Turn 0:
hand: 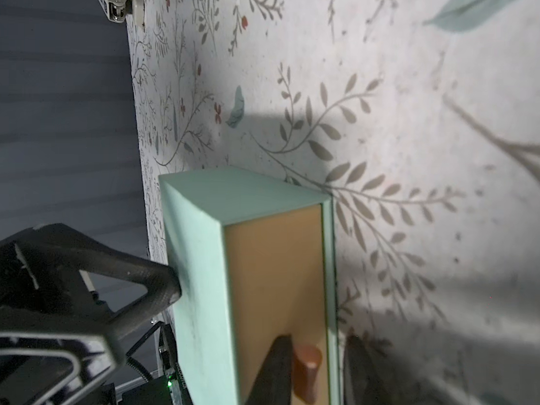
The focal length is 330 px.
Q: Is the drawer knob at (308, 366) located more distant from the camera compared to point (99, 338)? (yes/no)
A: no
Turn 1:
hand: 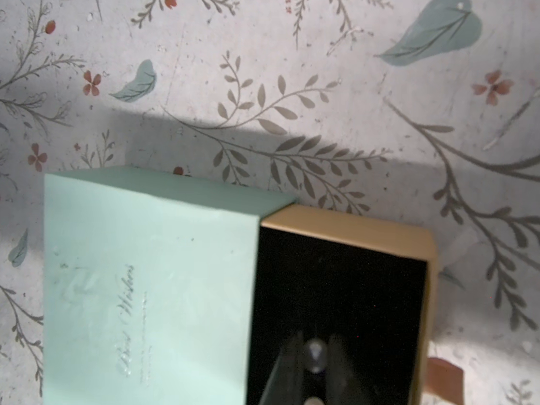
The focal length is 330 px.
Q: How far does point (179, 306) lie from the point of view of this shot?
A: 0.117 meters
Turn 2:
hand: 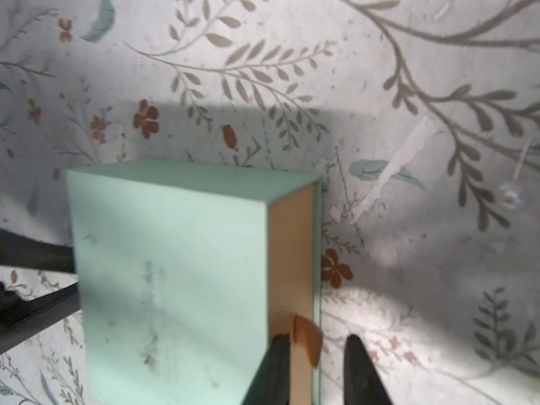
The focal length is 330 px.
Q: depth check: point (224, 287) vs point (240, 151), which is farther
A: point (240, 151)
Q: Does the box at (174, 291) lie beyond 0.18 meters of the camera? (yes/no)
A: no
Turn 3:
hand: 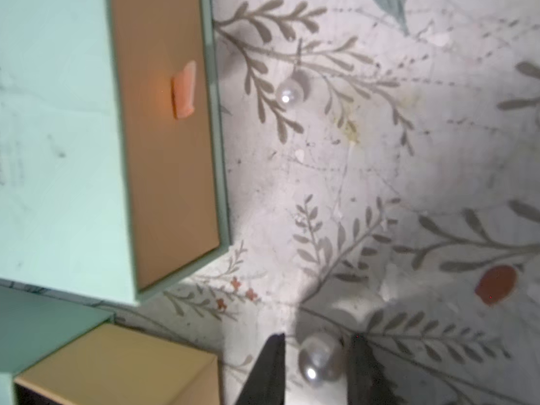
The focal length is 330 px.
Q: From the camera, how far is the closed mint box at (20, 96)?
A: 0.090 meters
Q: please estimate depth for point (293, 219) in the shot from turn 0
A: 0.095 meters
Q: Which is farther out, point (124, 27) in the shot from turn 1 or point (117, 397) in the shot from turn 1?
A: point (124, 27) in the shot from turn 1
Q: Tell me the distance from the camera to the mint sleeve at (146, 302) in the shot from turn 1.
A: 0.122 meters
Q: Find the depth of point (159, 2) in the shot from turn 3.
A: 0.083 meters
